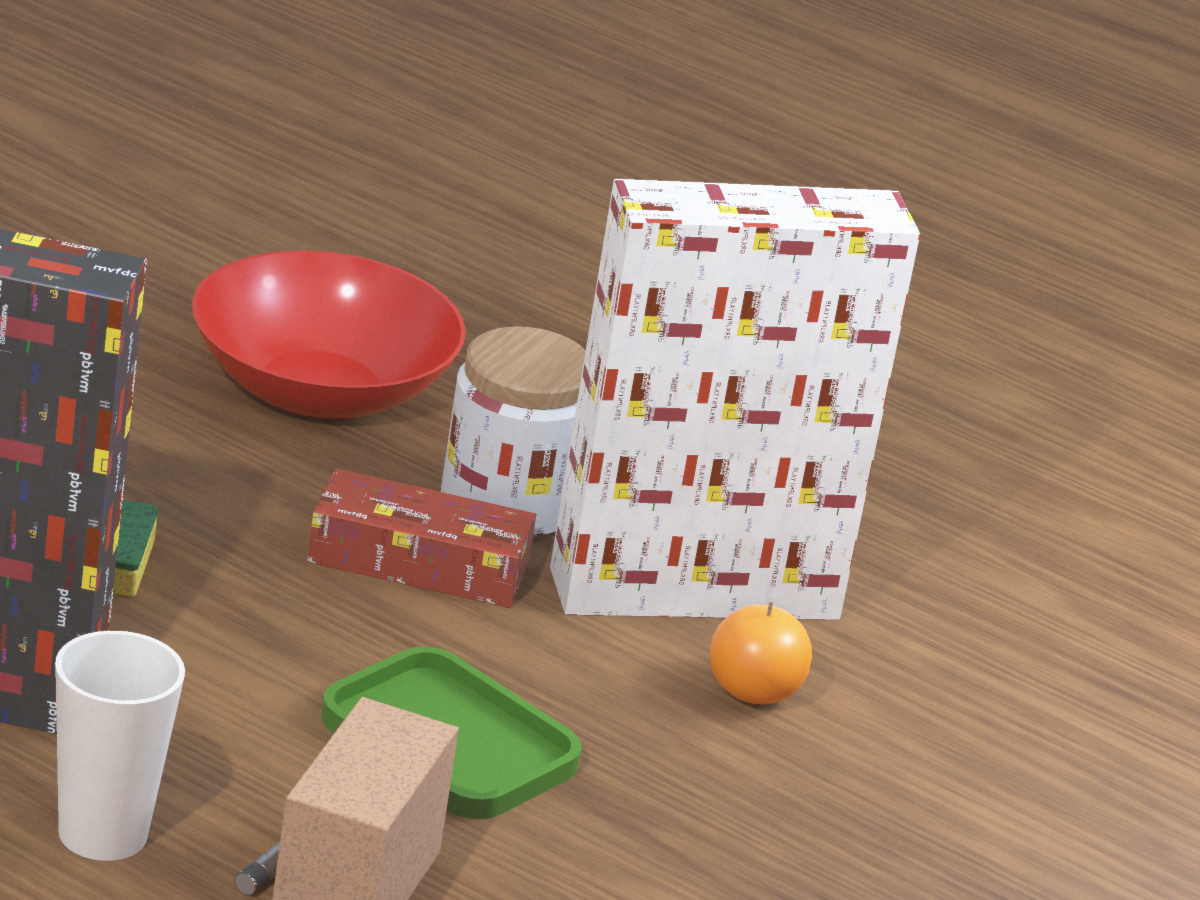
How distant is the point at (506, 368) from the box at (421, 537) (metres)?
0.12 metres
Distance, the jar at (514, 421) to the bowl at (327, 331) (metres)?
0.27 metres
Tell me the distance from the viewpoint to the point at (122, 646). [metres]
2.31 metres
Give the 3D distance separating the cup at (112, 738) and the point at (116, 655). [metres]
0.06 metres
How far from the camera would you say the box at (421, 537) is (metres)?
2.59 metres
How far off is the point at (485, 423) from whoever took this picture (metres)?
2.63 metres
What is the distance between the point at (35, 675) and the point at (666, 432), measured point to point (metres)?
0.41 metres
